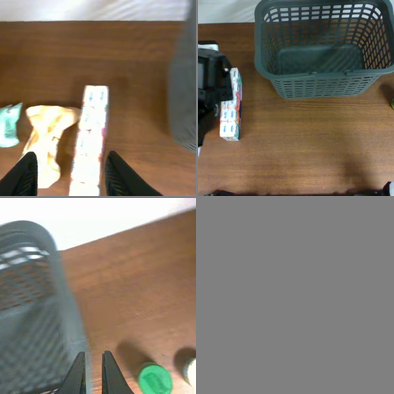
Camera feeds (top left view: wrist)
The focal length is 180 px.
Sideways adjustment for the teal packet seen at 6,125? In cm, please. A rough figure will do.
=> Left: 18 cm.
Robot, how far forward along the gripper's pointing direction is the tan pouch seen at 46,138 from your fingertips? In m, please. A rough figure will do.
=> Approximately 0.28 m.
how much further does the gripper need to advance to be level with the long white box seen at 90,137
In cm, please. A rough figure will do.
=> Approximately 24 cm.
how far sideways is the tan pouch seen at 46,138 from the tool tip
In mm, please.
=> Left: 74 mm.
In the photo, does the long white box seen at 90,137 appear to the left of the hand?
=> No.
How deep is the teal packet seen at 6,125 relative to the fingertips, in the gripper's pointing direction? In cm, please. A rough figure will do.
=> Approximately 31 cm.
